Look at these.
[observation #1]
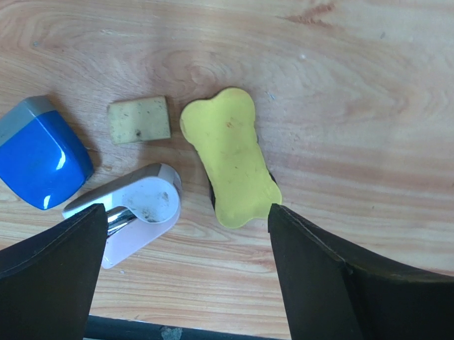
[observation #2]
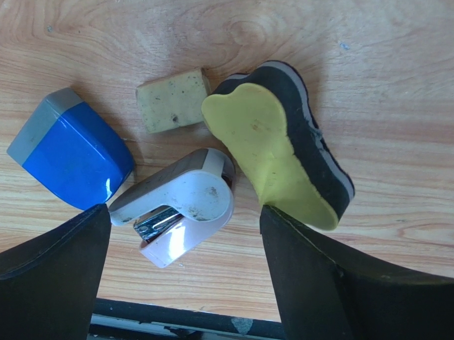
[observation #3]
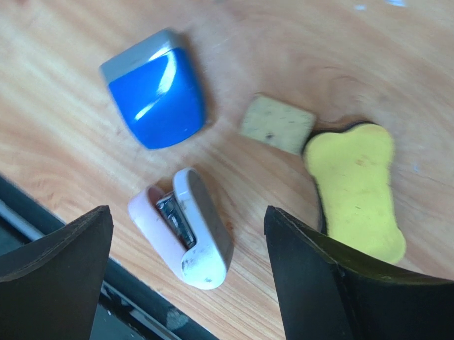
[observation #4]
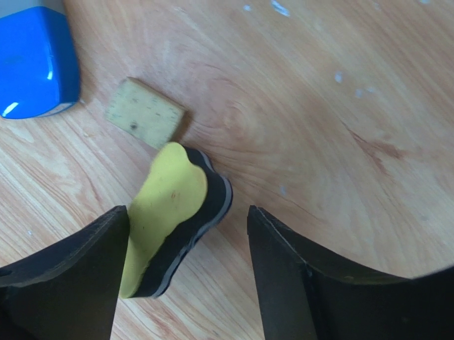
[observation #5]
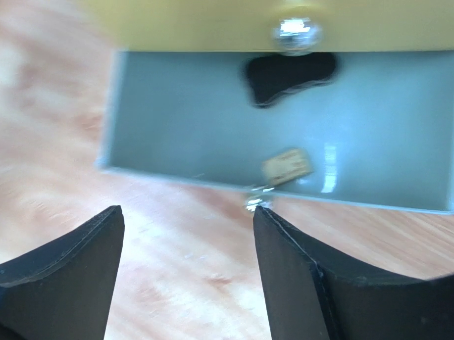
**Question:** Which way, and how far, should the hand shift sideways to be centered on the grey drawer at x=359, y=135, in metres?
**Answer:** 0.131 metres right

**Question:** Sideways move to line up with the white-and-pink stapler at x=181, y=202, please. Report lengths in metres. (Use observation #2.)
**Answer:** 0.003 metres left

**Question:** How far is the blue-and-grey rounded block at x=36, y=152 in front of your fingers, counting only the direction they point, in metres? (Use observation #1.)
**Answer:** roughly 0.031 metres

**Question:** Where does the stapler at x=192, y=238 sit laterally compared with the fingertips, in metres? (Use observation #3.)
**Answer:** 0.003 metres right

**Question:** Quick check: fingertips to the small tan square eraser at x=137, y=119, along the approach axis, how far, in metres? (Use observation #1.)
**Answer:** roughly 0.046 metres

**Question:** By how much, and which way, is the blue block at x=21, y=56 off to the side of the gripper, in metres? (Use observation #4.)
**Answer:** 0.072 metres left

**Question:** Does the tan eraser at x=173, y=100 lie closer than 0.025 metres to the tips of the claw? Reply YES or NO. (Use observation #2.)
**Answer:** NO

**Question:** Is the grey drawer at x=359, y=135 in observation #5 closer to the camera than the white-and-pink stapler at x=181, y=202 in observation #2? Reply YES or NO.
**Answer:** NO

